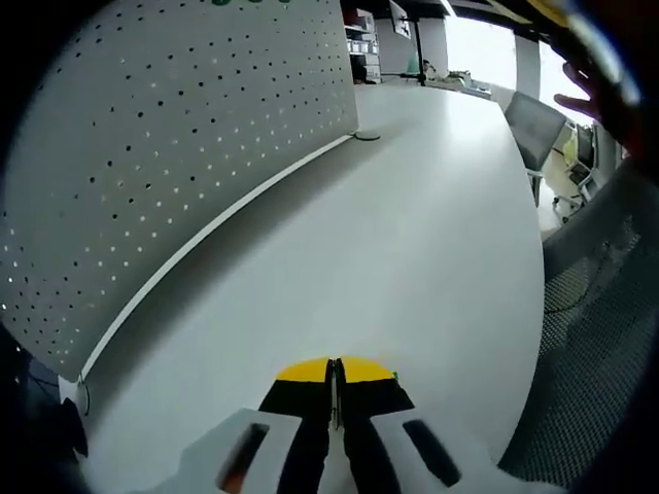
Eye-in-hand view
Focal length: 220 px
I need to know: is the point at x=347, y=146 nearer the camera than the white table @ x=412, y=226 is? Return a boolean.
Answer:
false
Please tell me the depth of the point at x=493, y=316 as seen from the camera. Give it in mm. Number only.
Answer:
132
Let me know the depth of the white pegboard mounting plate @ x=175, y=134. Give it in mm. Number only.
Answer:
163
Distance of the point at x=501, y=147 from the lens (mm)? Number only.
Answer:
341
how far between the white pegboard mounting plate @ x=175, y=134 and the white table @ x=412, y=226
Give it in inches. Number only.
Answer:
10.7
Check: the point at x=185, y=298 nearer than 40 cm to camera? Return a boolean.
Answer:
true
